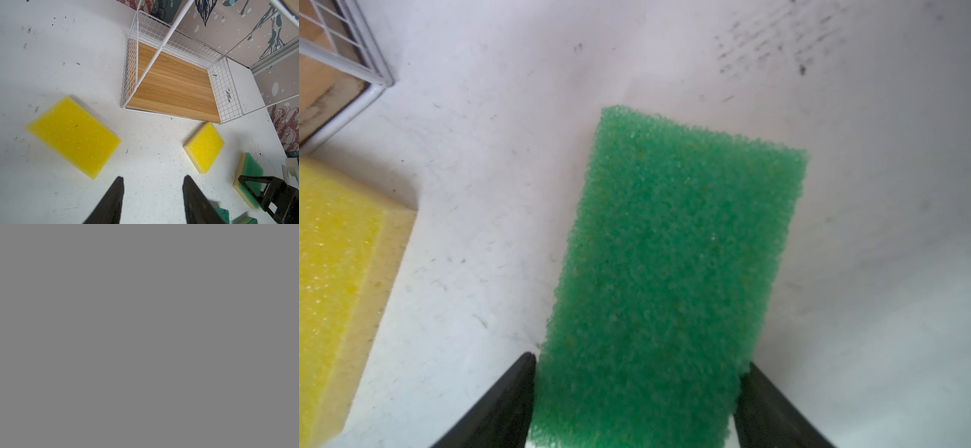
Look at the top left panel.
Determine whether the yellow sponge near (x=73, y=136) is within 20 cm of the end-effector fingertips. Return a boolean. True
